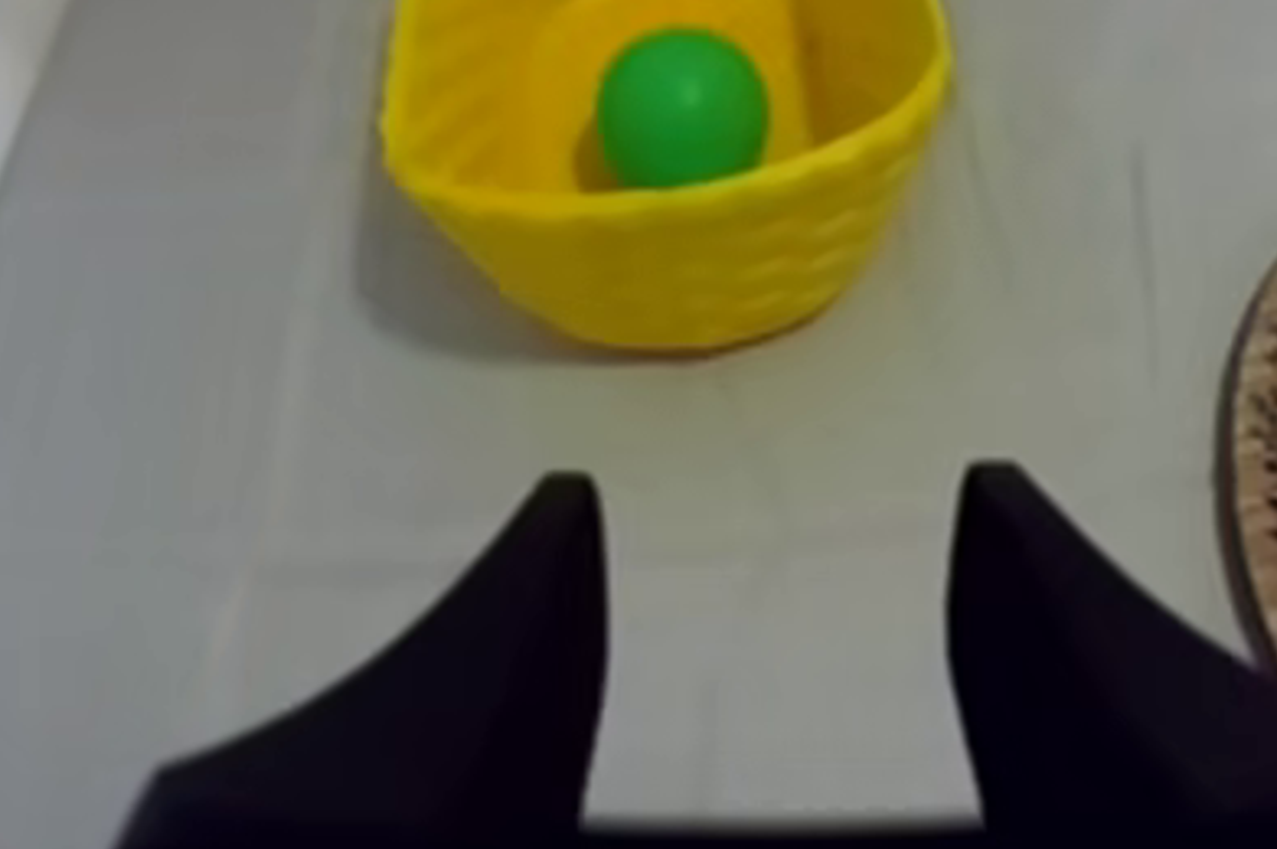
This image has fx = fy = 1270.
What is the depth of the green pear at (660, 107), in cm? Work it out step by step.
True size ≈ 6.6 cm
Edge pixels: (594, 113), (767, 98)
Size in pixels = √((767 − 594)² + (113 − 98)²) = 174 px
Distance = focal length × true size ÷ size in pixels = 1270 × 6.6 ÷ 174 = 48.2 cm
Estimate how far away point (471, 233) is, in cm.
40.8
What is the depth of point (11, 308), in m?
0.54
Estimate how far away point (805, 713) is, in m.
0.41
